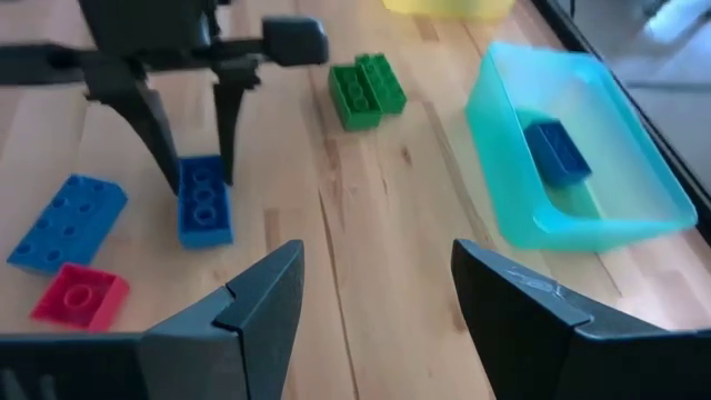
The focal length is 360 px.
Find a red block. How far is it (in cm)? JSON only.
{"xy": [80, 303], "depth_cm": 20.2}
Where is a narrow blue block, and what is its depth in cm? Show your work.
Pixel: (563, 168)
Opposite edges: (534, 123), (572, 183)
Size in the image = √((572 - 534)² + (183 - 123)²) = 71 px
Physical size ≈ 6.6 cm
Depth = focal length · physical size / size in the image = 360 · 6.6 / 71 = 33.5 cm
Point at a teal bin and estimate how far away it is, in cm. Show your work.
Pixel: (628, 206)
Opposite edges: (548, 50), (606, 249)
Size in the image = √((606 - 548)² + (249 - 50)²) = 207 px
Physical size ≈ 18.9 cm
Depth = focal length · physical size / size in the image = 360 · 18.9 / 207 = 32.9 cm
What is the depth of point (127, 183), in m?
0.26
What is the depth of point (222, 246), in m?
0.25
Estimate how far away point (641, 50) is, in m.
2.31
